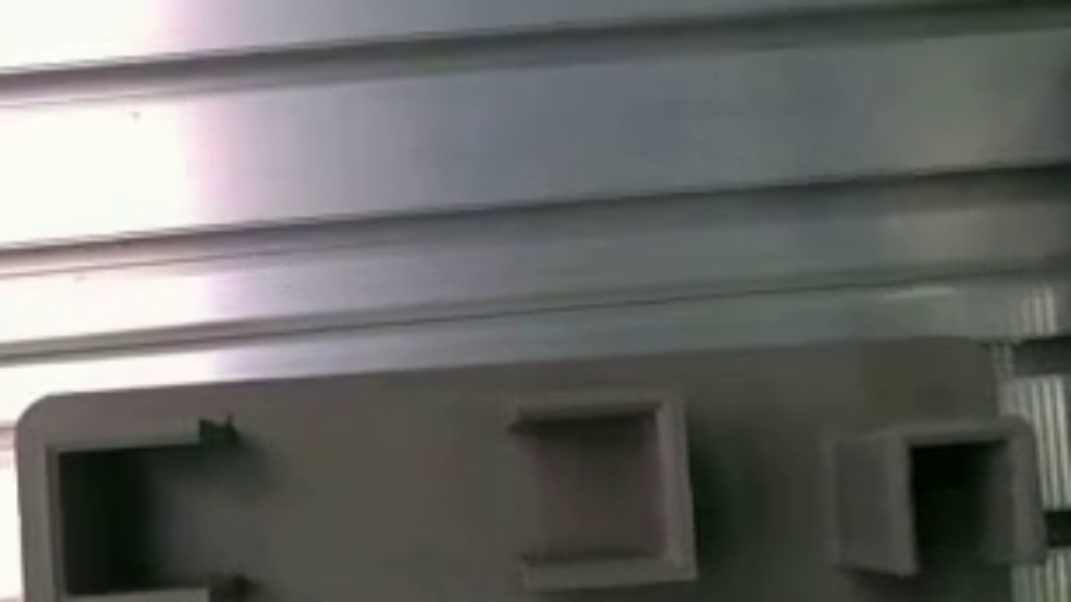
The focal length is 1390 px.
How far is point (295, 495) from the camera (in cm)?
30.6
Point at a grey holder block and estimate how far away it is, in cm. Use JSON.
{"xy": [897, 495], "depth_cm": 26.9}
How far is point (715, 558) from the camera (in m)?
0.307
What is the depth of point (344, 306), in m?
0.313
